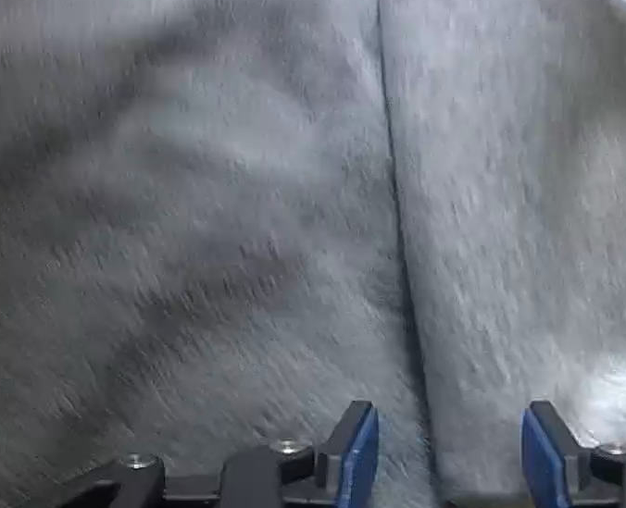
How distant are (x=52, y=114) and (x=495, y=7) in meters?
0.144

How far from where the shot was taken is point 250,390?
0.494 feet

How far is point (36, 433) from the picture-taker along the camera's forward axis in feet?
0.405

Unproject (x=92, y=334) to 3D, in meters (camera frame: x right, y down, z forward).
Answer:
(-0.046, 0.016, 0.138)

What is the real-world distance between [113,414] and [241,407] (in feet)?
0.095

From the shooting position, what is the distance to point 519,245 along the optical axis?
18.2cm

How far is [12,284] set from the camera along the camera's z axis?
5.24 inches

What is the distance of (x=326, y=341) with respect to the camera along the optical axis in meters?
0.167

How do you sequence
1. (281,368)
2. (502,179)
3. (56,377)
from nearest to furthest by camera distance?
(56,377) < (281,368) < (502,179)

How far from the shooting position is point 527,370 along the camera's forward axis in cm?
16.6

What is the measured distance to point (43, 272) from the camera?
5.41 inches

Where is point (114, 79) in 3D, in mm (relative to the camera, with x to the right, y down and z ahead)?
(-51, -43, 165)

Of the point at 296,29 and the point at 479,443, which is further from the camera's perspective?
the point at 296,29

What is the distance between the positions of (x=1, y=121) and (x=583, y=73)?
7.15 inches

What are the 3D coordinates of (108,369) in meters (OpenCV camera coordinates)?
(-0.043, 0.023, 0.136)

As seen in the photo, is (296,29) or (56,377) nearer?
(56,377)

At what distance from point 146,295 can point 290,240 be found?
1.66 inches

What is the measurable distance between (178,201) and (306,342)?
0.148ft

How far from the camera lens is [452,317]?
6.70 inches

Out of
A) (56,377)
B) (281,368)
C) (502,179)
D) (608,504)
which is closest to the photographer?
(608,504)

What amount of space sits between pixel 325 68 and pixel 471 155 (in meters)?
0.053

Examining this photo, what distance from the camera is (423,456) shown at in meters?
0.167

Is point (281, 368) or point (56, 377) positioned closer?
point (56, 377)
